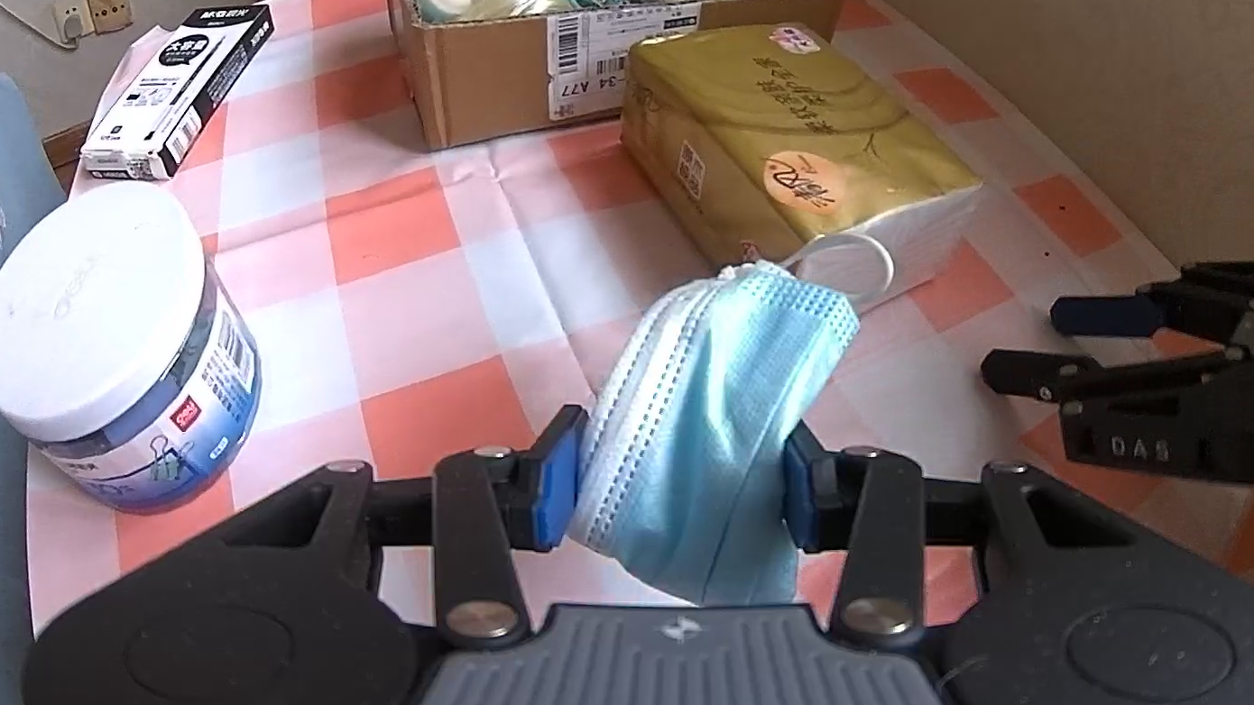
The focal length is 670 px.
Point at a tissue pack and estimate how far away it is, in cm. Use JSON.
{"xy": [797, 133], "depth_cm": 24.4}
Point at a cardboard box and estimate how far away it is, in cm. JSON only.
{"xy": [543, 53], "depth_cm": 28.5}
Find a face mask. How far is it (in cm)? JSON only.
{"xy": [714, 431], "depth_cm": 12.9}
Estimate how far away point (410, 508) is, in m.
0.091
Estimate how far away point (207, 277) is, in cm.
17.8
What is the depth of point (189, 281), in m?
0.164
